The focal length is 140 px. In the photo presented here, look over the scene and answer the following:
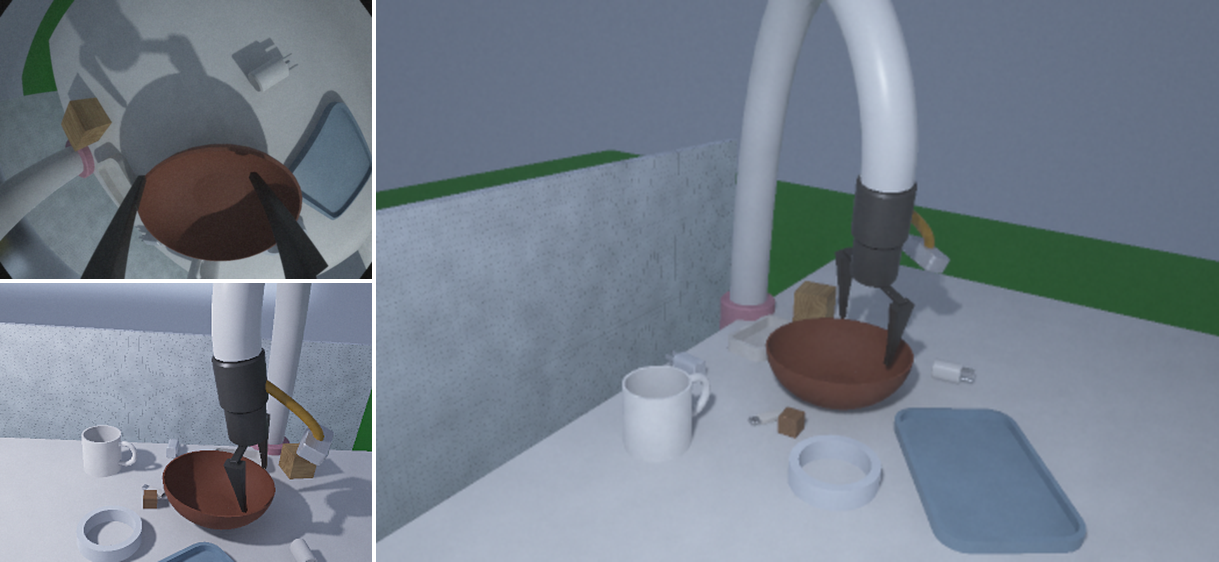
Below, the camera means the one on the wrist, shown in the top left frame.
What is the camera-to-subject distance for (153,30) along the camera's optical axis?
0.448 ft

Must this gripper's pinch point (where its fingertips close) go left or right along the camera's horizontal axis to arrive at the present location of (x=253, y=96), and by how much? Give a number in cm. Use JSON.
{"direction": "right", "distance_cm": 6.2}

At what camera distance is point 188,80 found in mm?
148

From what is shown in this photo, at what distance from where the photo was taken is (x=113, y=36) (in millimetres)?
149

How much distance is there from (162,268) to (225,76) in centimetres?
85.7

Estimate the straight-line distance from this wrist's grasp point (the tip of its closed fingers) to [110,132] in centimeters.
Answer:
15.9

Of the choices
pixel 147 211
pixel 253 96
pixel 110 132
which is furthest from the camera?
pixel 110 132

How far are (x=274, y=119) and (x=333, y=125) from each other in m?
0.101

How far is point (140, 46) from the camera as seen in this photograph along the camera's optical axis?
5.77 inches

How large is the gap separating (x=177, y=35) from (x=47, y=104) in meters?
0.629

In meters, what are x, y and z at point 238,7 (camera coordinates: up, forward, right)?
(0.158, 0.104, 0.063)

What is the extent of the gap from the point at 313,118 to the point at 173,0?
9.38 inches

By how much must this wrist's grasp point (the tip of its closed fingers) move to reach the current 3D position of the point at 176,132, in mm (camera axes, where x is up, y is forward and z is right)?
(44, 49, -24)

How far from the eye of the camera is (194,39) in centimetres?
13.1

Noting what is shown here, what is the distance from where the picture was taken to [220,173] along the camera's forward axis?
168mm

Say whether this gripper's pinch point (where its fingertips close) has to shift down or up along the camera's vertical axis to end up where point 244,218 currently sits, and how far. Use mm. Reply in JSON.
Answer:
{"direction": "down", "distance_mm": 85}

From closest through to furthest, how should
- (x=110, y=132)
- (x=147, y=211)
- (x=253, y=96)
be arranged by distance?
(x=253, y=96) < (x=147, y=211) < (x=110, y=132)

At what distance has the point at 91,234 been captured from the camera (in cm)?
34.7

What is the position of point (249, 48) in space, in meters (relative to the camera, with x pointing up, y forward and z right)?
(0.101, 0.120, 0.071)

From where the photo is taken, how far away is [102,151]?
0.706 ft

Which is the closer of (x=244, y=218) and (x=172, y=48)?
(x=172, y=48)

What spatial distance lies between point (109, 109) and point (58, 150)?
1.417 ft

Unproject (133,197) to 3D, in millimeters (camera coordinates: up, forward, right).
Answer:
(-44, 93, -39)

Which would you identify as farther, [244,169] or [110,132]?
[110,132]

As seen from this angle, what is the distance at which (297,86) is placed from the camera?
0.117m

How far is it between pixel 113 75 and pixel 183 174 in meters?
0.173
